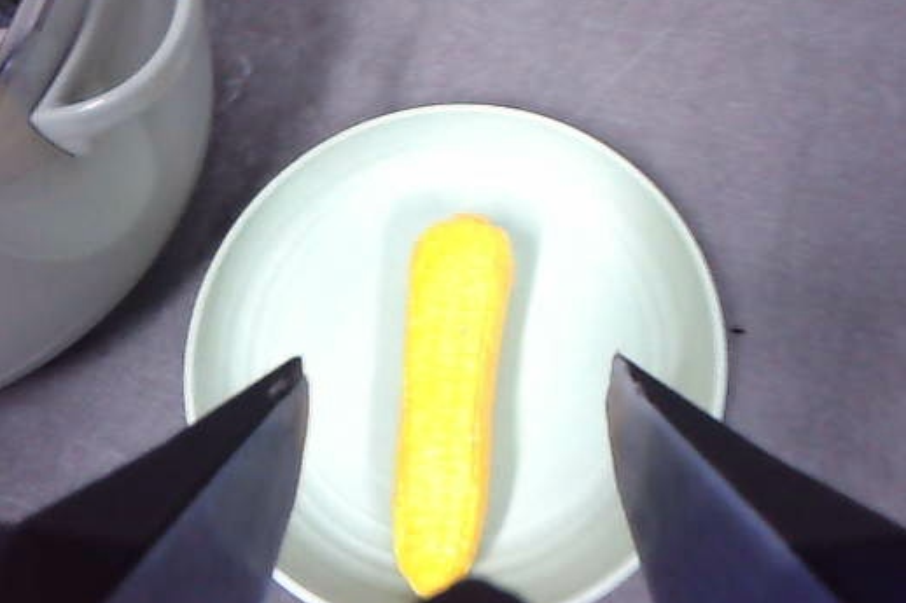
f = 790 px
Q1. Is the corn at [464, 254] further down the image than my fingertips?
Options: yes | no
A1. no

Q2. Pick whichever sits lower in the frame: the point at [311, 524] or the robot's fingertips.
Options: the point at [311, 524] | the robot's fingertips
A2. the point at [311, 524]

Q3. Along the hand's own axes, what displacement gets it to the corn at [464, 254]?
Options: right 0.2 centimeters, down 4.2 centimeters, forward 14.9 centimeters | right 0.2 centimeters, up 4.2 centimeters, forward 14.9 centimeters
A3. right 0.2 centimeters, down 4.2 centimeters, forward 14.9 centimeters

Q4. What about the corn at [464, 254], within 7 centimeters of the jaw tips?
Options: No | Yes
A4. No

